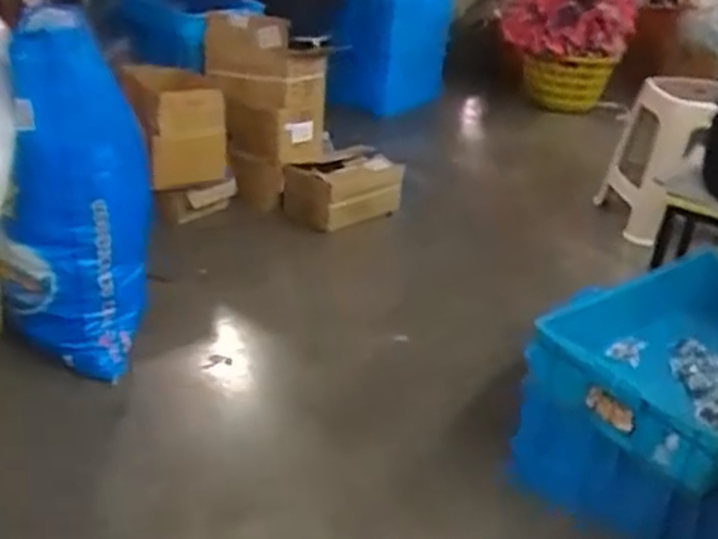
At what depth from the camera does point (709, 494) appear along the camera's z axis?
142.7 centimetres

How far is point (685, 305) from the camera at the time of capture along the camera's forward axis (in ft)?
5.31

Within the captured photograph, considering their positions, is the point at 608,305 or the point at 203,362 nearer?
the point at 608,305

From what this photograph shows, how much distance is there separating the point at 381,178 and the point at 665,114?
3.155 feet

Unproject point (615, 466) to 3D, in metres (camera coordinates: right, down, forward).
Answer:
(0.448, 0.344, 1.478)

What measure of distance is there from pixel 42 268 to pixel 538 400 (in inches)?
41.44

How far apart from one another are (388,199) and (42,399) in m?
1.22

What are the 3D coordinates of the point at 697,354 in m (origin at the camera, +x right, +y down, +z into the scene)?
(0.635, 0.159, 1.591)

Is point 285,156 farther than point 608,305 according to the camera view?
Yes

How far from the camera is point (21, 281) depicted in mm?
1802

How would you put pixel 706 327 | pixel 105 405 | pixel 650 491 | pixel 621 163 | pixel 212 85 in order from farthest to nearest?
1. pixel 621 163
2. pixel 212 85
3. pixel 105 405
4. pixel 706 327
5. pixel 650 491

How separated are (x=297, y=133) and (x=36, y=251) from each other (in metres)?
0.99

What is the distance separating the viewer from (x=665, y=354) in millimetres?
1597

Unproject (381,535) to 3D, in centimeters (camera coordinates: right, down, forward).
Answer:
(4.3, 51.8, 163.5)

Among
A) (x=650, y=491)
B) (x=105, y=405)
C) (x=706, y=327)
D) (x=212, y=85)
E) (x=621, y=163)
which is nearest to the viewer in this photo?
(x=650, y=491)

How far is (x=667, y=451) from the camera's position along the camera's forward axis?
1.29m

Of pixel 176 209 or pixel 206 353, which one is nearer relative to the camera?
pixel 206 353

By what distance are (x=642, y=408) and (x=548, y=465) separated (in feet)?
0.86

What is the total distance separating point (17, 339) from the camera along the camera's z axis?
1.89 meters

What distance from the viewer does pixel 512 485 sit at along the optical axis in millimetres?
1573

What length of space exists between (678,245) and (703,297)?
47.1 centimetres

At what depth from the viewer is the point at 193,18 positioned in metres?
2.43

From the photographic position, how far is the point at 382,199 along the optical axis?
8.586 feet
